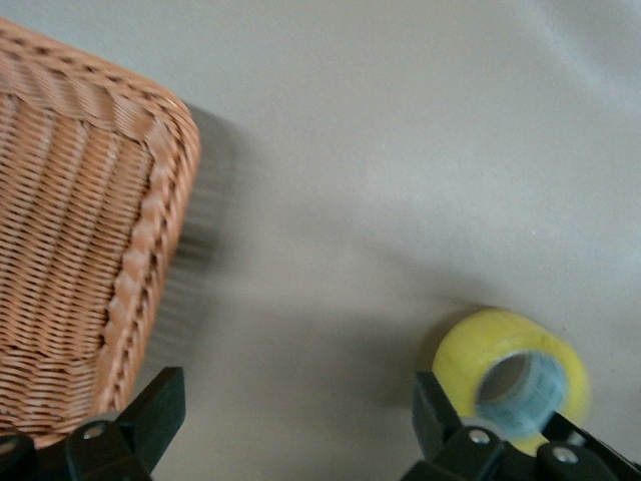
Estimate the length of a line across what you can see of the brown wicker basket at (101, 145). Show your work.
Actual size ≈ 20.9 cm
Opposite edges: (99, 59), (99, 412)
Size in pixels = 412 - 59 = 353 px
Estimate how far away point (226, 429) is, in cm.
32.8
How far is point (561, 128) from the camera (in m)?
0.318
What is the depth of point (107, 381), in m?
0.240
